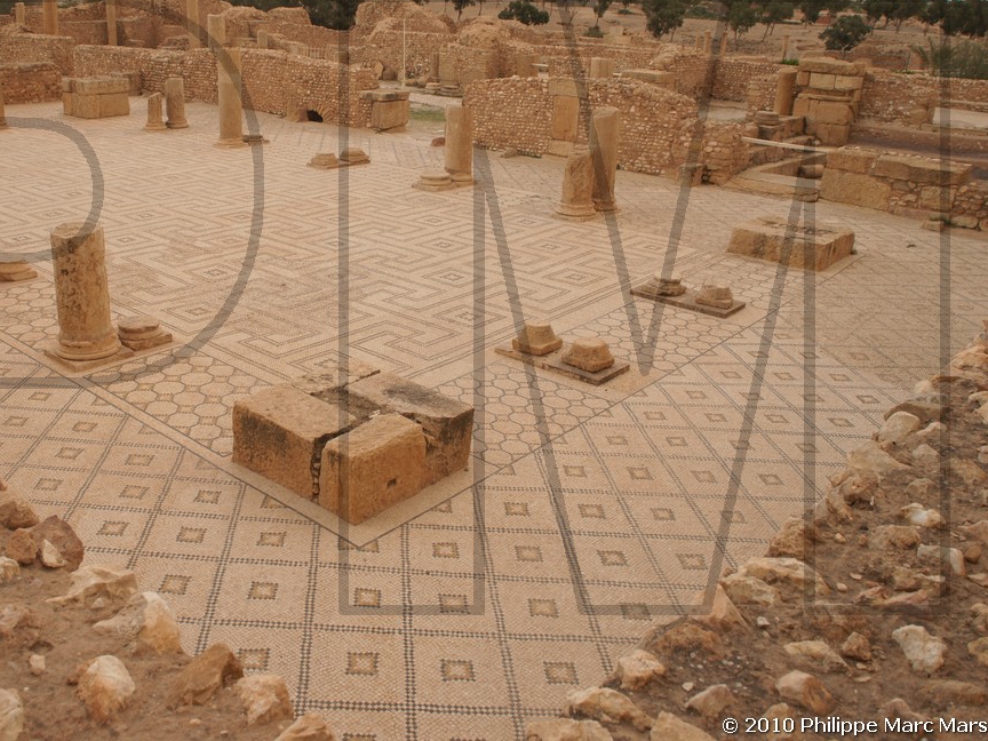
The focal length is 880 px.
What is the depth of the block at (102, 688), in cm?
214.8
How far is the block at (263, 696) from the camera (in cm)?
213.4
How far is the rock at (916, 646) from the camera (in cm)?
272.0
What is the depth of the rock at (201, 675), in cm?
219.6
